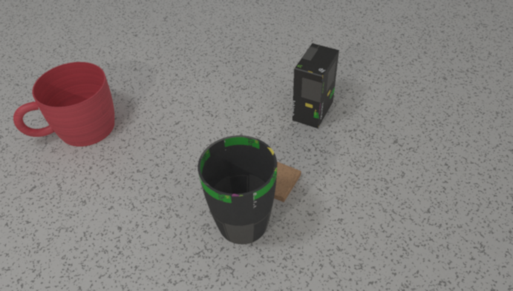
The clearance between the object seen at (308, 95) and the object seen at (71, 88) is 8.3 inches.
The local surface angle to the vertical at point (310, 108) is 0°.
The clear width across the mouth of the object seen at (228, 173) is 2.5 inches.
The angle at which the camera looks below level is 47°.
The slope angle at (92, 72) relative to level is 89°.
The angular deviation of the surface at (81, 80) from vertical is 3°.
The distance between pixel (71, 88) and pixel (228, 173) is 9.8 inches.
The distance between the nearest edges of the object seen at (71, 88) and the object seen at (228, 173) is 6.6 inches.
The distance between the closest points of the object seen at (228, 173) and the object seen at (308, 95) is 4.8 inches.
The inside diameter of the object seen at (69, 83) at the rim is 3.0 inches.
